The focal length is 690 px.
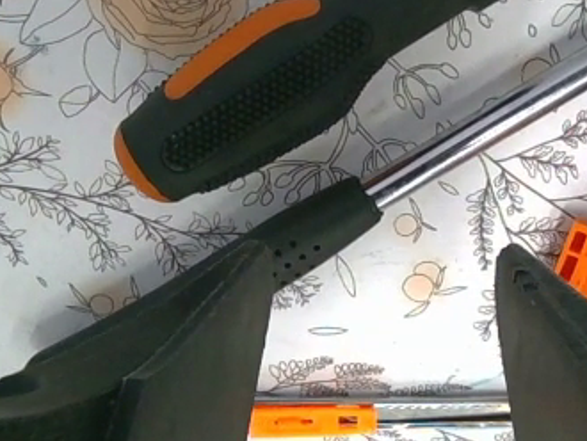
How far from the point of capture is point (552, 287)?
0.368 feet

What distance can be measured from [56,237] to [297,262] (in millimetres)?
67

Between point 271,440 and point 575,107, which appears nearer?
point 575,107

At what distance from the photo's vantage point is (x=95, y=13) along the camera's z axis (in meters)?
0.174

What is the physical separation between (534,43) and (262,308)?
0.318ft

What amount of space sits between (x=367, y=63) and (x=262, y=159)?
3.2 centimetres

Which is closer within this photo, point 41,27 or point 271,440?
point 41,27

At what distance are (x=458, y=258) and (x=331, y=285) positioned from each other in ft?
0.122

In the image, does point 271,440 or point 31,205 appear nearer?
point 31,205

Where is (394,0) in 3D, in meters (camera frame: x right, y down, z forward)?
(0.022, -0.047, 0.145)

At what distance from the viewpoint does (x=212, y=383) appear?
0.108 metres

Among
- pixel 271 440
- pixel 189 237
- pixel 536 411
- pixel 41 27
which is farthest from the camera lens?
pixel 271 440

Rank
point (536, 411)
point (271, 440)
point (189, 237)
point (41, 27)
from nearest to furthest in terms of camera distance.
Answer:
point (536, 411), point (41, 27), point (189, 237), point (271, 440)

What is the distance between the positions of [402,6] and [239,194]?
71mm

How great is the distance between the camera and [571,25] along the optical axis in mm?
169

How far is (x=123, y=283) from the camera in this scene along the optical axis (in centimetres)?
20.2

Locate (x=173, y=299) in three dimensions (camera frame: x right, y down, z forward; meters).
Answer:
(-0.018, 0.012, 0.113)

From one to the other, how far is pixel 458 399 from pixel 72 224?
12.4cm

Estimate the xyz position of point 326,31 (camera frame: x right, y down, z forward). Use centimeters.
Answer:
(0.7, -4.1, 14.7)

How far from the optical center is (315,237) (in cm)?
17.8

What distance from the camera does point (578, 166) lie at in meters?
0.184

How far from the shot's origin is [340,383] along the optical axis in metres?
0.214

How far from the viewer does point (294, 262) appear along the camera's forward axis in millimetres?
181
